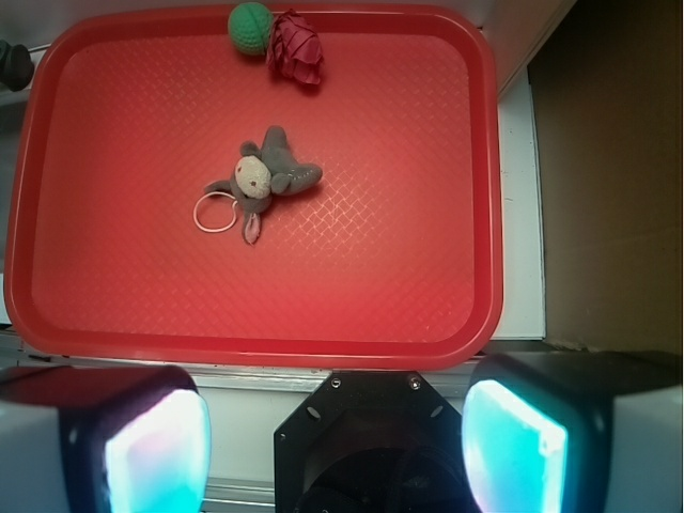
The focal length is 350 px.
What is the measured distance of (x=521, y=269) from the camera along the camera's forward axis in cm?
29.1

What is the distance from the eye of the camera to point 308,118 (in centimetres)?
29.7

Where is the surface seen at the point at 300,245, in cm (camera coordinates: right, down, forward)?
(-1.9, -1.3, 28.7)

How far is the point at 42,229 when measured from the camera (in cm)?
29.2

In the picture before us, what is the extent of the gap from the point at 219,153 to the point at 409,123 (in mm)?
163

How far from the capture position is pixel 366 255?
287 mm

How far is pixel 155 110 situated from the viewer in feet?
0.986

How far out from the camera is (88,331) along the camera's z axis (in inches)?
11.22

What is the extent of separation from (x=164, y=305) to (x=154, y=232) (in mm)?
61

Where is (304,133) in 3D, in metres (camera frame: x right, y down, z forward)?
(-0.018, -0.109, 0.296)

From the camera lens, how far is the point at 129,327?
0.934 ft

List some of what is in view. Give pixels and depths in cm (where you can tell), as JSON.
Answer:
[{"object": "dark red ball", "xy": [296, 48]}, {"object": "green ball", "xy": [250, 27], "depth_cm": 28.2}, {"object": "tray", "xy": [429, 214], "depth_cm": 28.9}, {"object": "mouse", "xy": [261, 181]}]

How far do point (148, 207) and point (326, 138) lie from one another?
6.35 inches

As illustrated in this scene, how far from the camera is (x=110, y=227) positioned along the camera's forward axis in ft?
0.956

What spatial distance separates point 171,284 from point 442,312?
0.728 feet
